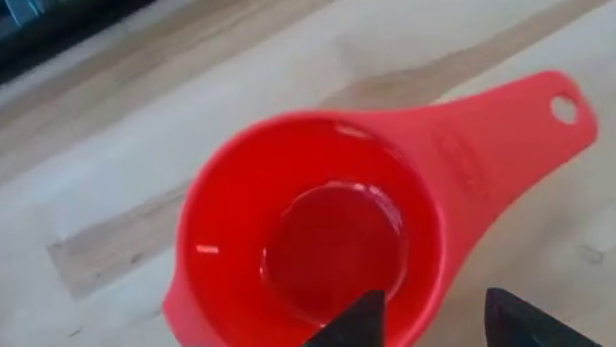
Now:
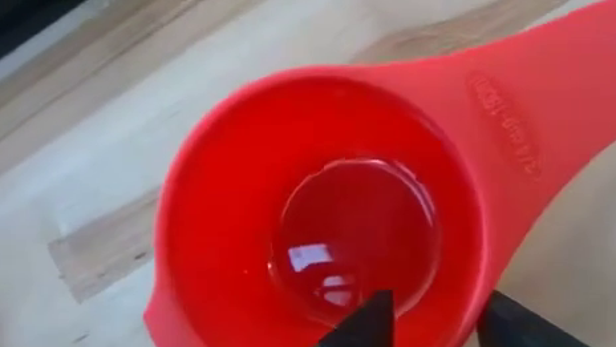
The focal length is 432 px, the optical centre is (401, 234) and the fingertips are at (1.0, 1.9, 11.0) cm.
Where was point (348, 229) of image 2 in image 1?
[331, 240]
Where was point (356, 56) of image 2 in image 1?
[331, 96]
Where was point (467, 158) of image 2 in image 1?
[431, 186]
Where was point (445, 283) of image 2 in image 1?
[411, 283]
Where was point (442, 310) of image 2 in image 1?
[407, 304]
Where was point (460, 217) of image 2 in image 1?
[423, 231]
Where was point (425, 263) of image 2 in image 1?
[391, 266]
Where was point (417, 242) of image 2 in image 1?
[388, 251]
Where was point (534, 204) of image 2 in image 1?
[482, 222]
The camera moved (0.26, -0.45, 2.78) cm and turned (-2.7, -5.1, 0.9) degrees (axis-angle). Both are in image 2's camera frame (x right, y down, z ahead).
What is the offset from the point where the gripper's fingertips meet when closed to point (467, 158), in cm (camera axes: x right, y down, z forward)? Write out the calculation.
In image 1: (431, 186)
Lens distortion: small
Corrected for the turn = (431, 186) rotated by (2.7, 5.1, -0.9) degrees = (469, 164)
Parallax in y = 164 - 158 = 6 px, too small to triangulate
Depth ~ 9.3 cm
Right of the camera = (x - centre x) * depth / focal length = (467 - 401) * 9.3 / 432 = 1.4 cm
Down from the camera = (y - centre y) * depth / focal length = (158 - 234) * 9.3 / 432 = -1.6 cm
From the fingertips = (right, down, depth) - fingertips = (1.4, -1.6, 9.3) - (1.0, 1.9, 11.0) = (0.4, -3.5, -1.7) cm
Between the fingers? no
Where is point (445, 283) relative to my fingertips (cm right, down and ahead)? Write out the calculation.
In image 1: (411, 283)
Lens distortion: small
Corrected for the turn = (411, 283) rotated by (2.7, 5.1, -0.9) degrees = (450, 262)
Parallax in y = 262 - 283 = -21 px
Pixels from centre = 262 - 234 = 28 px
Depth = (focal length * move down - pixels from centre * move ahead) / parallax = (432 * (-0.45) - 28 * 2.78) / (-21) = (-194.4 - 77.84) / (-21) = -272.24 / (-21) = 13.0 cm
Right of the camera = (x - centre x) * depth / focal length = (445 - 401) * 13.0 / 432 = 1.3 cm
Down from the camera = (y - centre y) * depth / focal length = (283 - 234) * 13.0 / 432 = 1.5 cm
From the fingertips = (right, down, depth) - fingertips = (1.3, 1.5, 13.0) - (1.0, 1.9, 11.0) = (0.3, -0.4, 2.0) cm
Between the fingers? no
